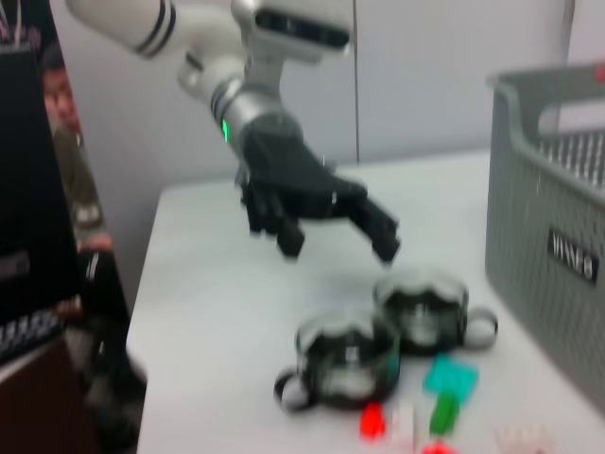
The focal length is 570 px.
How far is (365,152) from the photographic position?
2.969 ft

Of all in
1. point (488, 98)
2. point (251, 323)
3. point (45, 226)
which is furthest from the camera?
point (488, 98)

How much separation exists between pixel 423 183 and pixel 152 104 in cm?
40.6

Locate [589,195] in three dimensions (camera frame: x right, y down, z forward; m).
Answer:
(0.170, -0.021, 0.351)

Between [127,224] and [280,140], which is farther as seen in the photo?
[127,224]

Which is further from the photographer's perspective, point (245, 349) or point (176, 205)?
point (176, 205)

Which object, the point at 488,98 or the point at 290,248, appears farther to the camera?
the point at 488,98

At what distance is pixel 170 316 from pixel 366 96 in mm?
480

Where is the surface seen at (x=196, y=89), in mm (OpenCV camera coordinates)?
(-109, -136, 557)

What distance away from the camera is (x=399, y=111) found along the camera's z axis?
2.885 feet

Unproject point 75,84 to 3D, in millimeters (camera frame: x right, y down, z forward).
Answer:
(-330, -206, 819)

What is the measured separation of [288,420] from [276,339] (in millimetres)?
97

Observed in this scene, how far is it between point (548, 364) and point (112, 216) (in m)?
0.700

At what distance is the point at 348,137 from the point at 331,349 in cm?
50.8

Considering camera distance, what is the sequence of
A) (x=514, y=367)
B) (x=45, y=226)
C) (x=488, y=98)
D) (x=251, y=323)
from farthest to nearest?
1. (x=488, y=98)
2. (x=45, y=226)
3. (x=251, y=323)
4. (x=514, y=367)

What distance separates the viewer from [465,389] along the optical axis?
408 millimetres

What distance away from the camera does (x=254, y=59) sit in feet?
1.689

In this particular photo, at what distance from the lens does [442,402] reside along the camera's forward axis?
39.3cm

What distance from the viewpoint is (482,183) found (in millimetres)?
768

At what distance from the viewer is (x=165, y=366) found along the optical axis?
0.477 meters

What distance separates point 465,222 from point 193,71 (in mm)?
344

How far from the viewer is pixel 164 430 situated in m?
0.412

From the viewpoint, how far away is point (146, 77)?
2.693 ft
